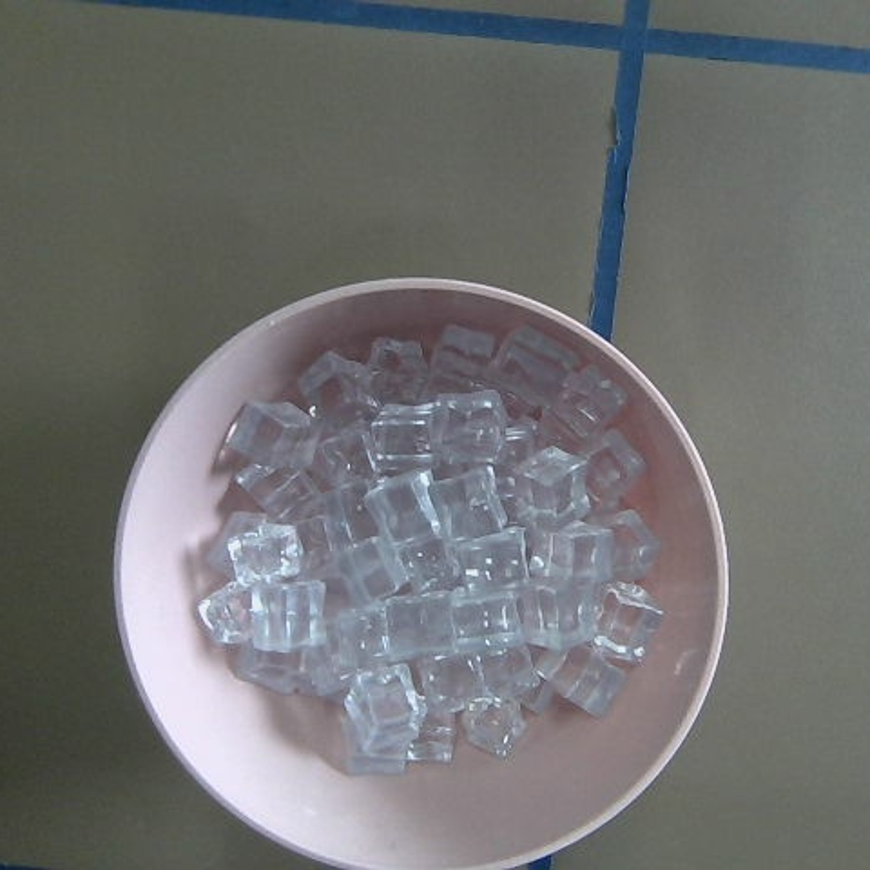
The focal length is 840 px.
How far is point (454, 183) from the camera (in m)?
0.358
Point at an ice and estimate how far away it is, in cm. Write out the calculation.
Position in the image: (629, 611)
Edges: (618, 658), (638, 585)
Span in the image = sqrt((638 - 618)^2 + (658 - 585)^2) = 76 px
Physical span ≈ 2.9 cm
Distance = focal length * physical span / span in the image = 840 * 2.9 / 76 = 32.1 cm
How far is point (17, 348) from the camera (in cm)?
37.0
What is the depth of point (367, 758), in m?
0.326
